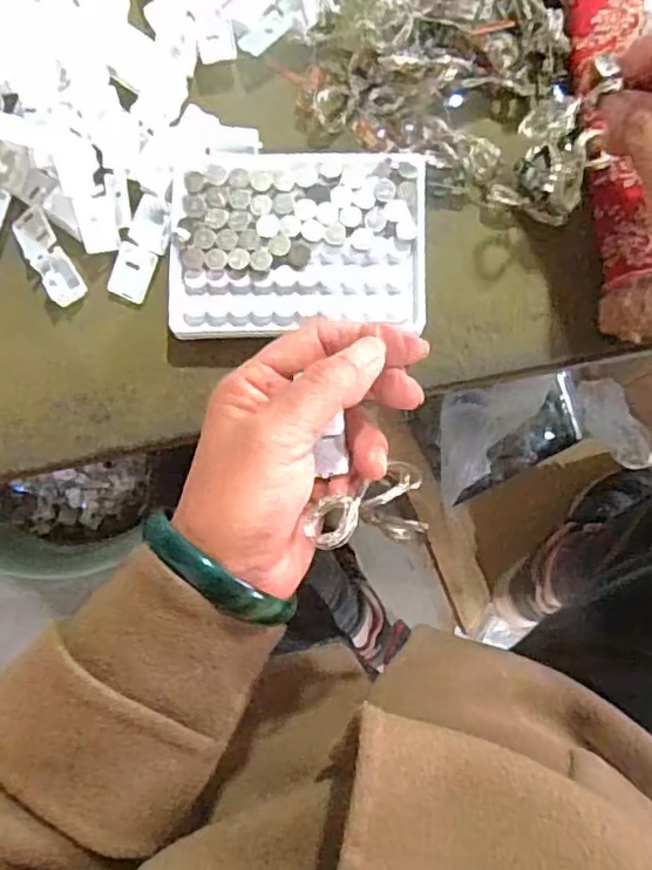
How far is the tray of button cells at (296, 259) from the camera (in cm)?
34.5
